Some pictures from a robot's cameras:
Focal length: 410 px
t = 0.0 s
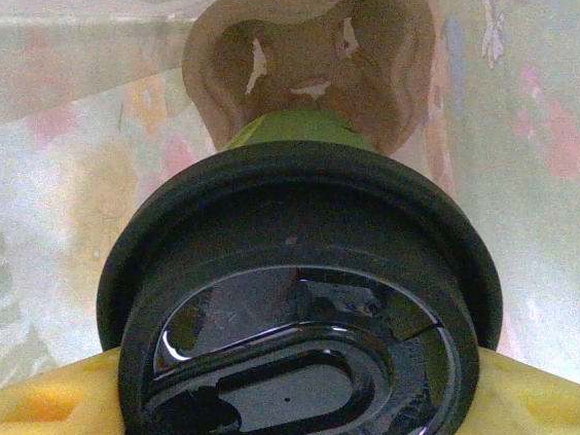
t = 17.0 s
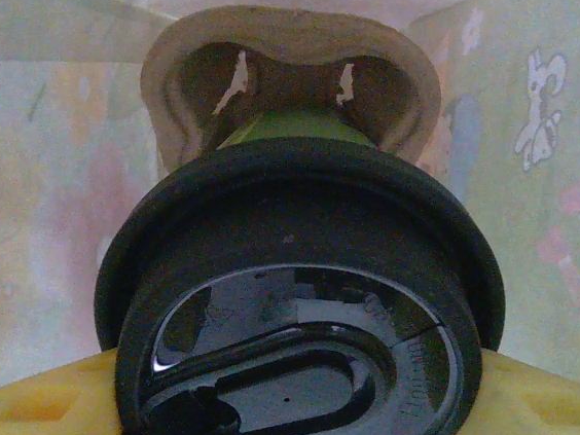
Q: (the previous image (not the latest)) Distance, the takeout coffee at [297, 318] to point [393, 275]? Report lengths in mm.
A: 20 millimeters
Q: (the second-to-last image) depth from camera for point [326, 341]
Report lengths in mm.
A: 76 millimeters
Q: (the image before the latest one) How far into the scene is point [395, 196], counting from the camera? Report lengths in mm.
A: 82 millimeters
